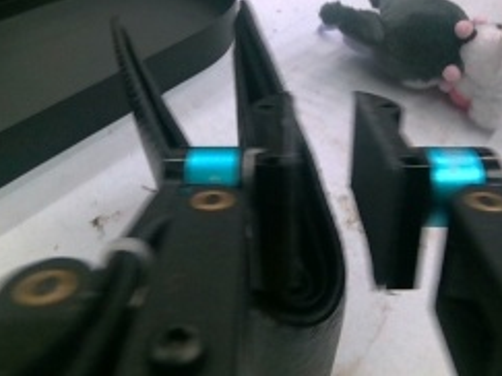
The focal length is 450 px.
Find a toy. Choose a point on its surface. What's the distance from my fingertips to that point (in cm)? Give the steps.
Where the fingertips would meet: at (321, 157), depth ~ 11.4 cm
Toy: at (432, 48), depth ~ 26.3 cm
Forward = object depth - fingertip depth = 26.3 - 11.4 = 14.9 cm
Right of the fingertips ~ 7.8 cm
Down from the fingertips ~ -5.4 cm
Distance = sqrt(forward**2 + right**2 + down**2) = sqrt(14.9**2 + 7.8**2 + (-5.4)**2) = 17.7 cm
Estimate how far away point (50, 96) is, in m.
0.253
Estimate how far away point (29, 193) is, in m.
0.205
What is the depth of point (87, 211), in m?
0.201
